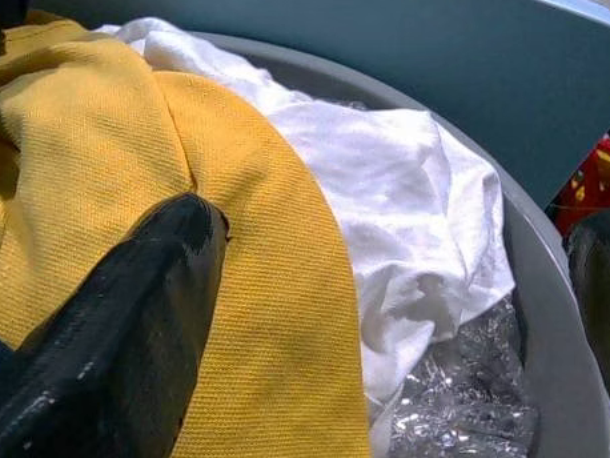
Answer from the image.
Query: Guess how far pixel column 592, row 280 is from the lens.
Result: ~9.1 cm
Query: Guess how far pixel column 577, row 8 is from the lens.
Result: ~23.1 cm
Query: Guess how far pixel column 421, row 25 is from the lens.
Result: ~24.2 cm
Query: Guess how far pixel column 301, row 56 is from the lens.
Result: ~24.4 cm
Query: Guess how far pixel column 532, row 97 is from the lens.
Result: ~25.9 cm
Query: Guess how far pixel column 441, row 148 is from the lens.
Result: ~19.8 cm
